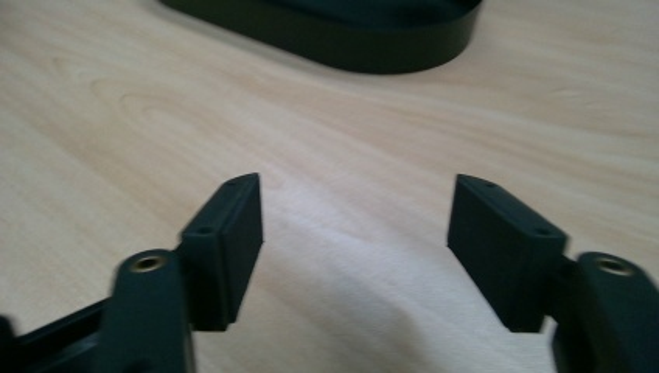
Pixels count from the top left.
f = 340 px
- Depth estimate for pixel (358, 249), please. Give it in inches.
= 5.6
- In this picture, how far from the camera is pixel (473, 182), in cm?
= 9.5
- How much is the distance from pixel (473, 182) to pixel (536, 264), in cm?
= 3.0
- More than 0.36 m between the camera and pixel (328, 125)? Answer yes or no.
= no
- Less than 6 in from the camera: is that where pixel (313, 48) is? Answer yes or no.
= no
